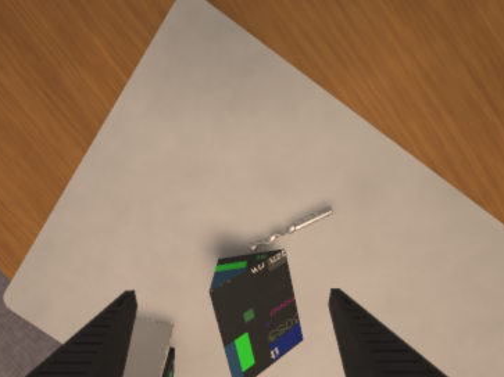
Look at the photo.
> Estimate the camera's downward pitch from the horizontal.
73°
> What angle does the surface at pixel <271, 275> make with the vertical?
50°
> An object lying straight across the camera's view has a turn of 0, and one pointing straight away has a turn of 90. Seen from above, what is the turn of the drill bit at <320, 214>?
29°
